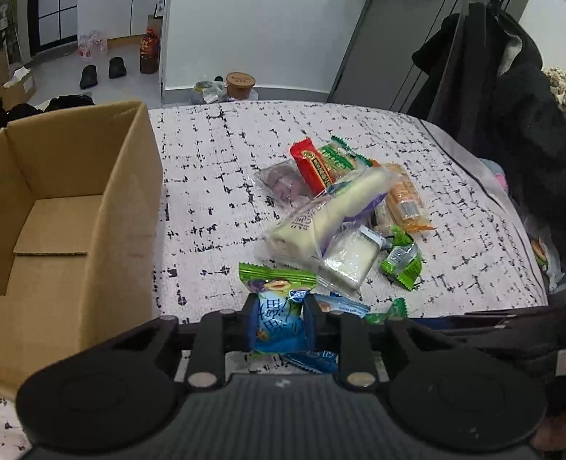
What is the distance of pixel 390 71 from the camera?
1025 millimetres

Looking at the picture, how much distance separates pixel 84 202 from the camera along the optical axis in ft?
0.696

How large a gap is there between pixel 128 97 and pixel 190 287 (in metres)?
1.389

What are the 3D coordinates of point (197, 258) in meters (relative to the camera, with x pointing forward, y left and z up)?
(0.216, 0.071, -0.023)

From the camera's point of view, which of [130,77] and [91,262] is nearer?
[91,262]

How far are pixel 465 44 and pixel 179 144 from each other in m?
0.551

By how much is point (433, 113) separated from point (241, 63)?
1011 mm

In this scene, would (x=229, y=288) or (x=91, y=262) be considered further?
(x=229, y=288)

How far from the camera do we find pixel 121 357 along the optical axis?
0.196 feet

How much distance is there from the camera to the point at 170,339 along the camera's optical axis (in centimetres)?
8.0

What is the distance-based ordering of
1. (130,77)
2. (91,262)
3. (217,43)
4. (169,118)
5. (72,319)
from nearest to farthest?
(91,262) < (72,319) < (169,118) < (217,43) < (130,77)

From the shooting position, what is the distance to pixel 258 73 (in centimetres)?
122.0

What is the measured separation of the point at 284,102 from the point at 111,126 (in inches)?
11.18

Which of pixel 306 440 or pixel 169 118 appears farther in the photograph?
pixel 169 118

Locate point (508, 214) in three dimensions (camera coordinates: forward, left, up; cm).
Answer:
(34.5, -38.8, 3.0)

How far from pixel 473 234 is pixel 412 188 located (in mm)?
129

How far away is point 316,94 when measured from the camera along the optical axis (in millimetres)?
1424

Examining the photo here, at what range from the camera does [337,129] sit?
0.366 m

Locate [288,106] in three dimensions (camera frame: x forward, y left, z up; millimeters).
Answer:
(381, -8, 186)

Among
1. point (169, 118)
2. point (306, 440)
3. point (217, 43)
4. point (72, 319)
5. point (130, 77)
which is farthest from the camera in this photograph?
point (130, 77)

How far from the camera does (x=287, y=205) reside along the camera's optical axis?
26.6 centimetres

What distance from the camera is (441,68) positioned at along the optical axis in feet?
1.674

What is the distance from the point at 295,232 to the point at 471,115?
42.8 cm
